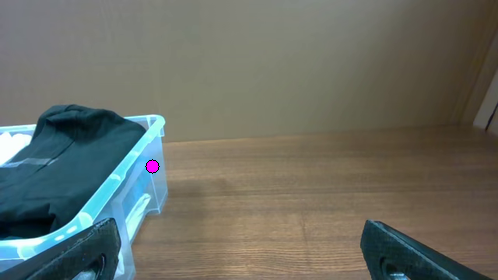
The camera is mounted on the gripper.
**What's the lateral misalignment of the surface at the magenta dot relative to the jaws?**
Taken left-right from the claw, the surface at the magenta dot is located 5.6 inches left.

